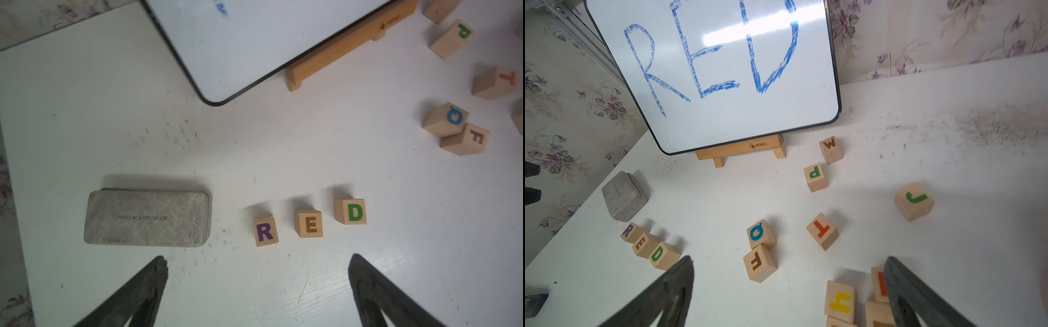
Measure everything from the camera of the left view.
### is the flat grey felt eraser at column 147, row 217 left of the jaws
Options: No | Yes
Yes

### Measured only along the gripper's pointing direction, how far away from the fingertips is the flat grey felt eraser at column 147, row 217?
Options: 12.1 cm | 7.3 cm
12.1 cm

